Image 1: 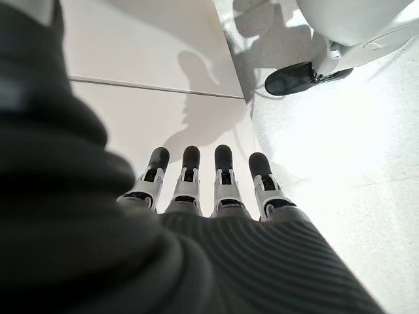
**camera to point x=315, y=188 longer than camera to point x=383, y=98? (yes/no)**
yes

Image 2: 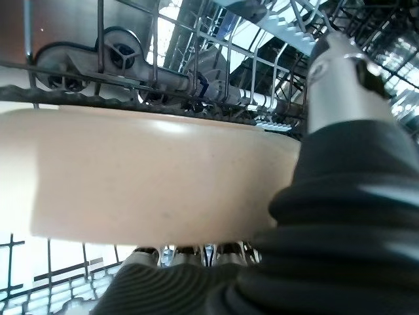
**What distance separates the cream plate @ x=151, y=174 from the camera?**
about 8.1 cm

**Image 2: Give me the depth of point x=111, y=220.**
about 7.8 cm

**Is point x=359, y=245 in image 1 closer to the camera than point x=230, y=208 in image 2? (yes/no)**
no

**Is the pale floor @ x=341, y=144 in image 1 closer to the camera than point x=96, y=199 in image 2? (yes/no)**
no

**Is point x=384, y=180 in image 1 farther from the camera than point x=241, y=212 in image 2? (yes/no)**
yes

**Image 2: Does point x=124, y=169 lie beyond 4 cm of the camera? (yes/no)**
yes

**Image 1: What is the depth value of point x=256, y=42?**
about 47.7 cm

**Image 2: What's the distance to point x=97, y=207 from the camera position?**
about 7.7 cm

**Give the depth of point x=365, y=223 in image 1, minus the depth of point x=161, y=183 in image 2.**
37.9 cm

